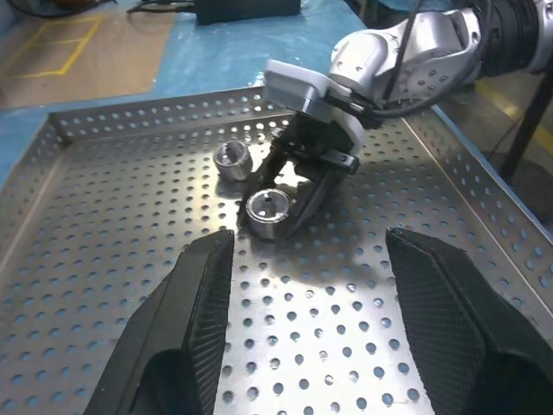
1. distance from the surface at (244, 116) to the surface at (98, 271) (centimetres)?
~22.9 centimetres
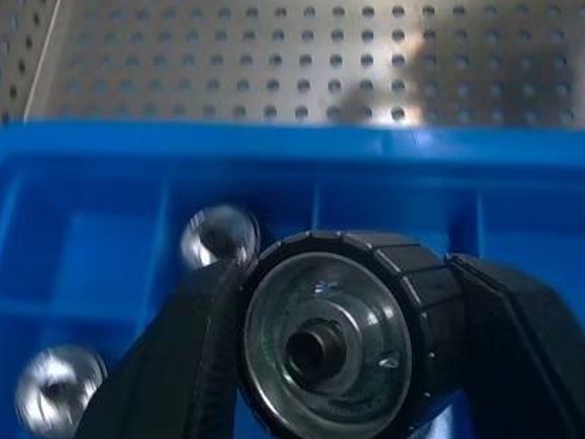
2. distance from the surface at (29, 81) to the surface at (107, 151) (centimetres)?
~12.5 centimetres
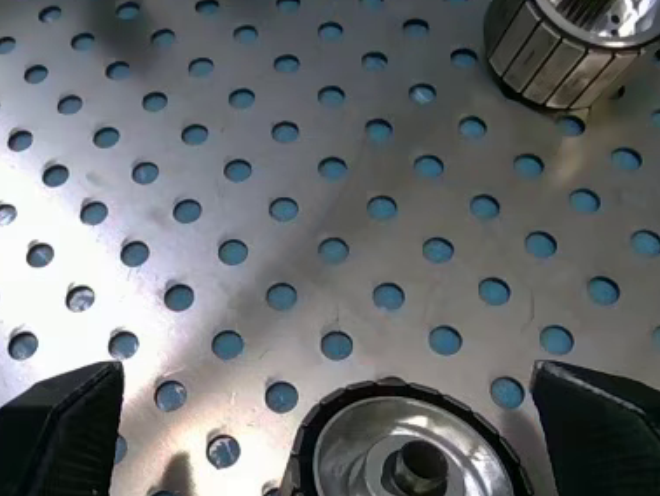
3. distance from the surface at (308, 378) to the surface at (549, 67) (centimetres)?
~8.5 centimetres
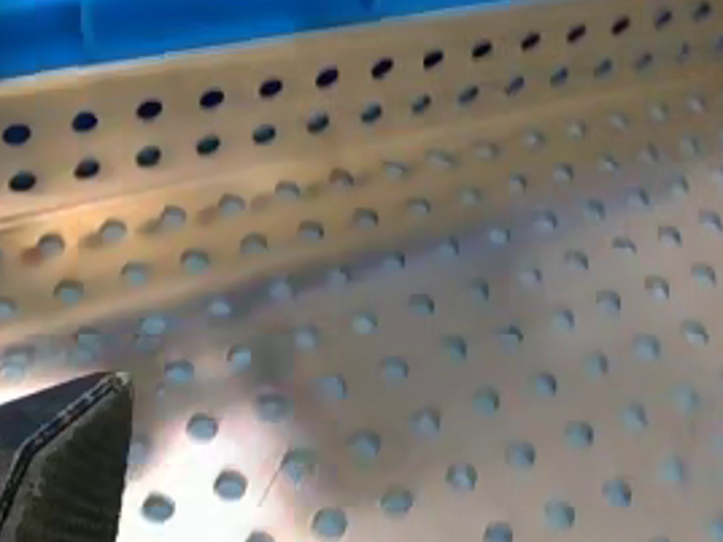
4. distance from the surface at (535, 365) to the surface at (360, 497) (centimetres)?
~5.6 centimetres
